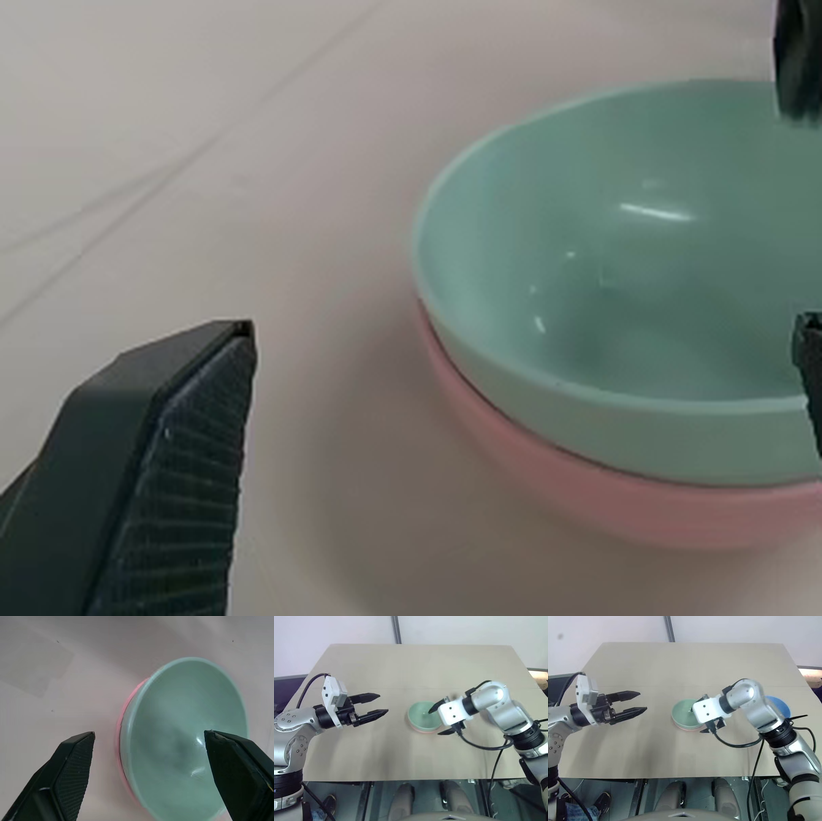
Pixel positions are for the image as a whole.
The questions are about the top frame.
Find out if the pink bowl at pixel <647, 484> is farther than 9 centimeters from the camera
yes
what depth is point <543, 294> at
28.6 centimeters from the camera.
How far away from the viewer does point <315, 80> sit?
Roughly 38.6 centimeters.
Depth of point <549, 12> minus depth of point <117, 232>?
6.7 centimeters behind.
